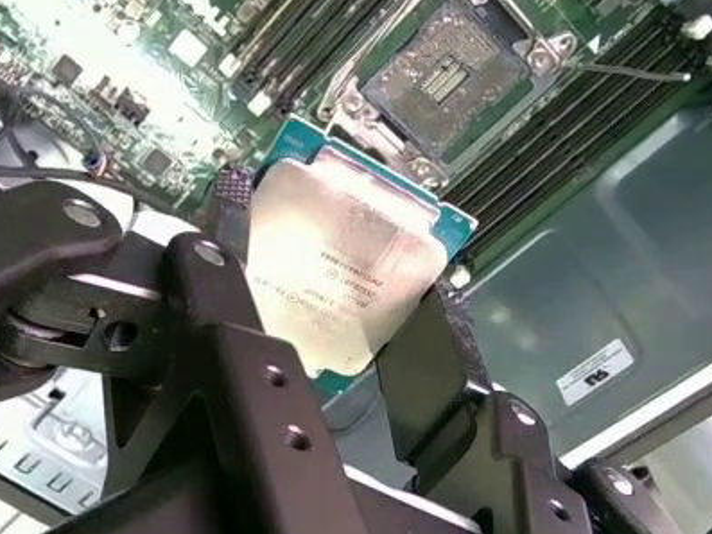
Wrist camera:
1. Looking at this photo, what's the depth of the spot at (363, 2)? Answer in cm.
approx. 31.8 cm
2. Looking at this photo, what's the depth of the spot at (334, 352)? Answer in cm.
approx. 15.3 cm
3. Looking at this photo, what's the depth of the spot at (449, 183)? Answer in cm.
approx. 36.3 cm
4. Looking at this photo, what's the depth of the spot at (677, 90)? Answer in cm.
approx. 34.7 cm
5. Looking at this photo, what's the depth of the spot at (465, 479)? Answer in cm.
approx. 11.1 cm
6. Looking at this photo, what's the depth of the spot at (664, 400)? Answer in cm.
approx. 24.5 cm
